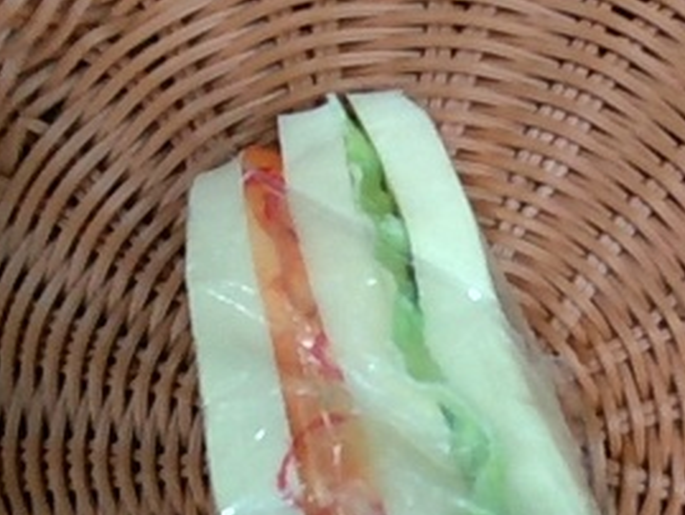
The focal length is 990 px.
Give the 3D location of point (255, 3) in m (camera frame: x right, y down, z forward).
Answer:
(-0.017, -0.051, 0.208)

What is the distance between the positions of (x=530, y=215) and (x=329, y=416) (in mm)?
82

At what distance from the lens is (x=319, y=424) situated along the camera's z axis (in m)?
0.142

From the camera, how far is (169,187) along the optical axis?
0.707ft

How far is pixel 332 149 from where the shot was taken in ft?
0.570

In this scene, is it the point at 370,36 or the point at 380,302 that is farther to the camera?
the point at 370,36

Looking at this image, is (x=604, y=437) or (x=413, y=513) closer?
(x=413, y=513)

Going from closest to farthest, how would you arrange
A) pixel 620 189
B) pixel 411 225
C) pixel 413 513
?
pixel 413 513 < pixel 411 225 < pixel 620 189

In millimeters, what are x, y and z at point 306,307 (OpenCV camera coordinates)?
(-5, 8, 150)

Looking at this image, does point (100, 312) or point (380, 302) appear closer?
point (380, 302)

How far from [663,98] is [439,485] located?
104 mm

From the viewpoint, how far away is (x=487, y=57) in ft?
0.672

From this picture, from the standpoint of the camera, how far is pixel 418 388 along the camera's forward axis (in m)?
0.143

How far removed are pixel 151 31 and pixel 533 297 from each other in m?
0.096

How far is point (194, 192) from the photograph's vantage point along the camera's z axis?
0.183 m

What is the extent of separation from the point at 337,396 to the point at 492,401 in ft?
0.074

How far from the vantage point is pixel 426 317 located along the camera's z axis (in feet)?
0.486

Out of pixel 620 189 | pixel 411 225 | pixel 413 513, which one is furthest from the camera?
pixel 620 189

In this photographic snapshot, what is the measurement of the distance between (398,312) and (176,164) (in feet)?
0.279

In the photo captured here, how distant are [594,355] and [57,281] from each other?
0.114 metres

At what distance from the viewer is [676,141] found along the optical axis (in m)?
0.201

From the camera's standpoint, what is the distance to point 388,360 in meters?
0.145

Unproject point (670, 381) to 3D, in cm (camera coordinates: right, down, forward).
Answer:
(7.0, 2.6, 20.4)
